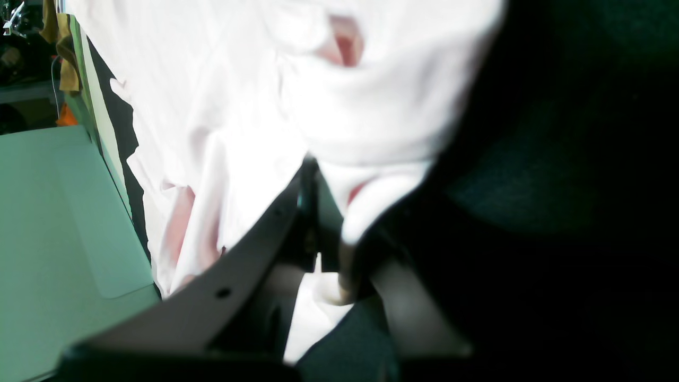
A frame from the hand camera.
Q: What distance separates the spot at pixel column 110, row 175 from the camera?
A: 776mm.
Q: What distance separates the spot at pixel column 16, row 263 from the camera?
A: 611mm.
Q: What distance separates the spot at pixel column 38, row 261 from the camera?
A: 625mm.
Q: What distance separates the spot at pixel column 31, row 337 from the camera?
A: 554mm.
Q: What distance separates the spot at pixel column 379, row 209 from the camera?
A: 84mm.
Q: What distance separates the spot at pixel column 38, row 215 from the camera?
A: 681mm.
